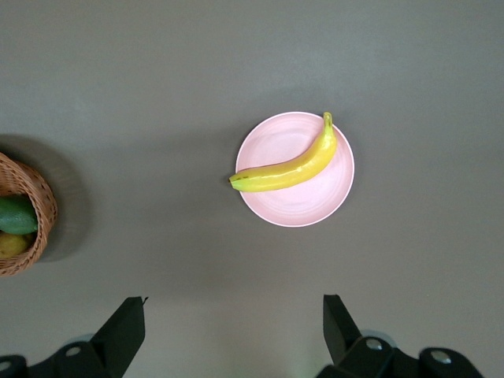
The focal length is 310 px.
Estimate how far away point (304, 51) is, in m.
0.484
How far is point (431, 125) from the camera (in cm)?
50.7
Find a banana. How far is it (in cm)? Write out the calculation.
Location: (287, 173)
Endpoints: (250, 191), (334, 134)
Span in the image = sqrt((334 - 250)^2 + (191 - 134)^2) = 102 px
Actual span: about 15.9 cm
Distance = focal length * actual span / span in the image = 310 * 15.9 / 102 = 48.3 cm
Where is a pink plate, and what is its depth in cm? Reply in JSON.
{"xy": [282, 137], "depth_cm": 51.6}
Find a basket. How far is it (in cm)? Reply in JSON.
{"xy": [20, 179], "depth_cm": 48.3}
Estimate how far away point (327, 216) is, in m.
0.528
